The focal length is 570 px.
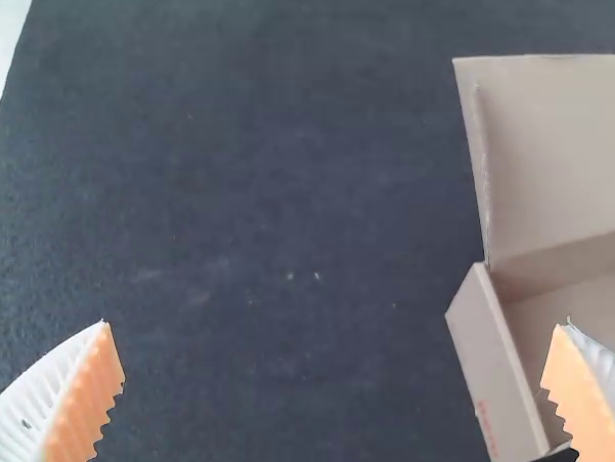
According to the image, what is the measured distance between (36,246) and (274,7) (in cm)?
36.6

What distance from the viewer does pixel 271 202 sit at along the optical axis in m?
0.457

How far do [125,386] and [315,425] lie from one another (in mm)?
140

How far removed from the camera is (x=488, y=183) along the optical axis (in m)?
0.323

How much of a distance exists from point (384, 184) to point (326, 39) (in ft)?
0.639

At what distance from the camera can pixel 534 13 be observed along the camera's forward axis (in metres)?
0.614

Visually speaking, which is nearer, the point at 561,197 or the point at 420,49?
the point at 561,197

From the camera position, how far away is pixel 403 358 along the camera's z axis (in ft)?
1.282

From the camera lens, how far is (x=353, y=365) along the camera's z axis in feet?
1.274

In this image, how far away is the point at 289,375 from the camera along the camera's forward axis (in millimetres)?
383

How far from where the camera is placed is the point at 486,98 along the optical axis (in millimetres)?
322

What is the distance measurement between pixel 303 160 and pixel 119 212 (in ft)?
0.537

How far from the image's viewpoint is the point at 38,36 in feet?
1.914

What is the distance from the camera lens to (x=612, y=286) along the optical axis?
41.4 cm

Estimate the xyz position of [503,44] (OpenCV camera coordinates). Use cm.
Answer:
(21.9, -21.3, 57.3)

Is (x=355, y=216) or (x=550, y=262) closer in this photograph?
(x=550, y=262)

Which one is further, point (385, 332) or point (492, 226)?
point (385, 332)

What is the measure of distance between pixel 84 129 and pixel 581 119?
1.423 feet

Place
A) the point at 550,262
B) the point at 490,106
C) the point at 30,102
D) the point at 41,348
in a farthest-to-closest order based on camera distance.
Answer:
the point at 30,102
the point at 41,348
the point at 550,262
the point at 490,106

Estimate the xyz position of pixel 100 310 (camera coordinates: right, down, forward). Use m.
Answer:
(-0.160, 0.060, 0.405)

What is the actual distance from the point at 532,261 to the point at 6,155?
48.5 cm

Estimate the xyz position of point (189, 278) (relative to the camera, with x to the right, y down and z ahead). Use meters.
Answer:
(-0.090, 0.035, 0.421)

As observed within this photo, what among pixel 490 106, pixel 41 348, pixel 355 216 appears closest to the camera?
pixel 490 106
